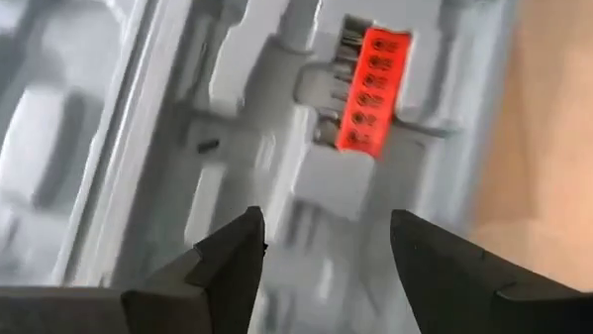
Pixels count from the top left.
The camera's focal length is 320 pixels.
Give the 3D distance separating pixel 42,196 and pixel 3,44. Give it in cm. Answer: 6.7 cm
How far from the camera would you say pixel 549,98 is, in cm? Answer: 13.8 cm
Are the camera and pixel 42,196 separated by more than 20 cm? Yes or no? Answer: no
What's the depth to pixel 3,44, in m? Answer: 0.136 m
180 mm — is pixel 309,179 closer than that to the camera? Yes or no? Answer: yes
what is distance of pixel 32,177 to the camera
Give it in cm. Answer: 13.3 cm
